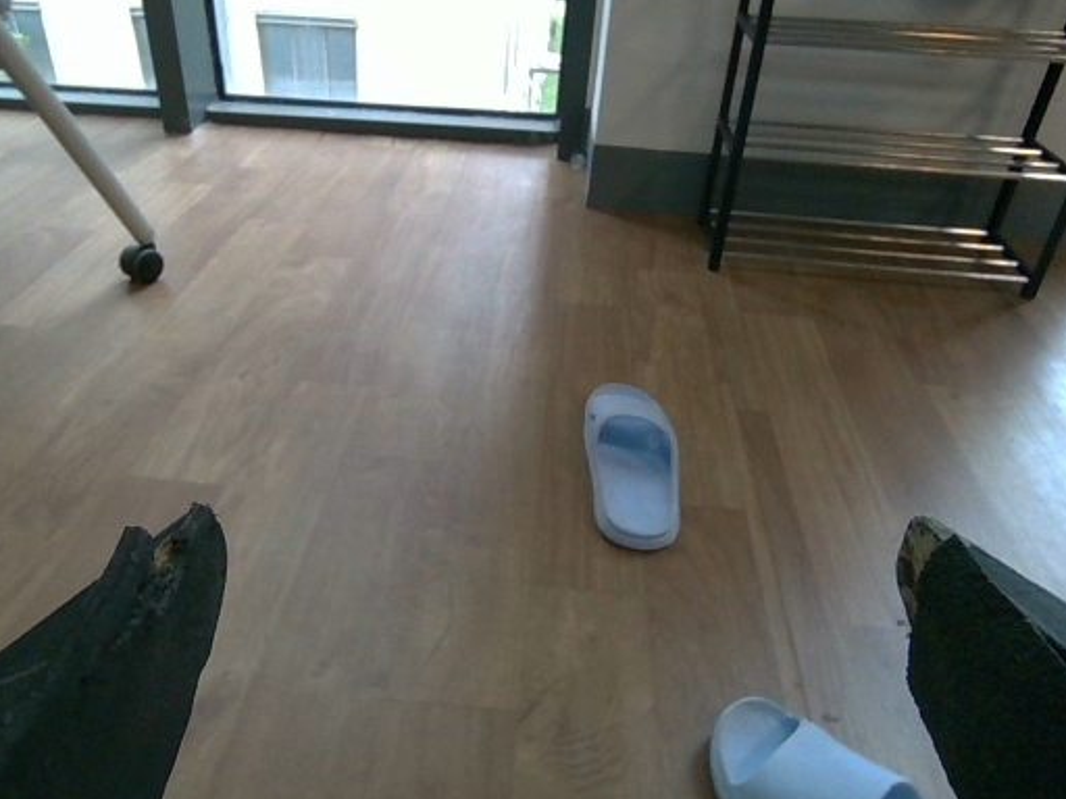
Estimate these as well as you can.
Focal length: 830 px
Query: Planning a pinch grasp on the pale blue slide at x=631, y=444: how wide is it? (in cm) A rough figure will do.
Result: About 9 centimeters.
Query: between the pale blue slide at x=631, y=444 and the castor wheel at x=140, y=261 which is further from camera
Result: The castor wheel.
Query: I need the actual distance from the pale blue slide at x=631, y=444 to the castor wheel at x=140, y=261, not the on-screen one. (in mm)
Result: About 771 millimeters.
